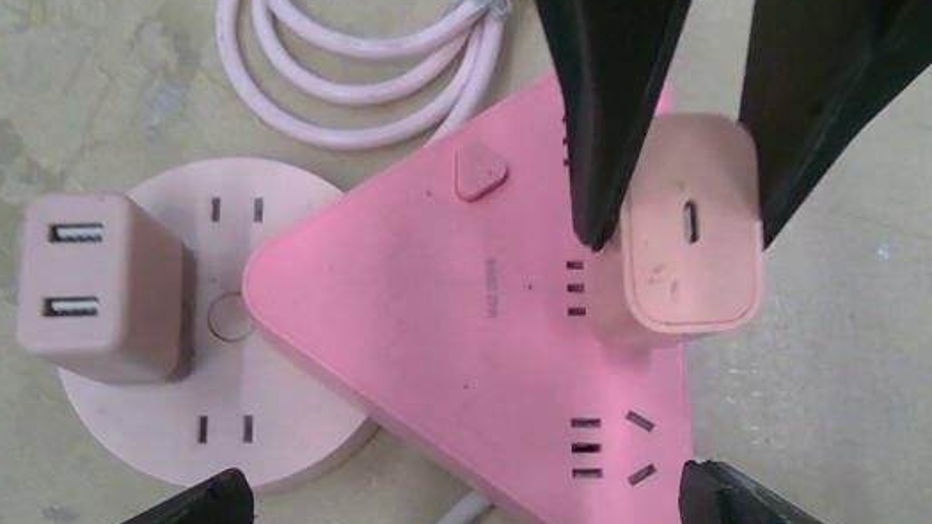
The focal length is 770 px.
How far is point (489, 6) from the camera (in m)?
0.265
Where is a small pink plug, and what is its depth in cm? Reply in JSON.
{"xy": [675, 270], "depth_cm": 14.4}
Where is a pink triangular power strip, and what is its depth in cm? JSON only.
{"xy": [414, 292], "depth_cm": 19.5}
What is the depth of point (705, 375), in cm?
25.9
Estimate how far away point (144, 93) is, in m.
0.263
